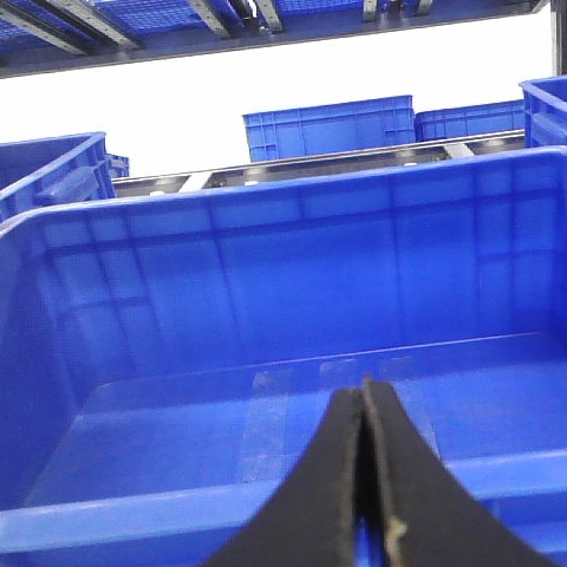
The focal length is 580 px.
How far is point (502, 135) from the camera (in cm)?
107.7
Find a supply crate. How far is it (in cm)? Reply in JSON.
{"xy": [377, 123], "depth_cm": 137.0}
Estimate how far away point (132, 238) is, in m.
0.44
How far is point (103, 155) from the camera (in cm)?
70.3
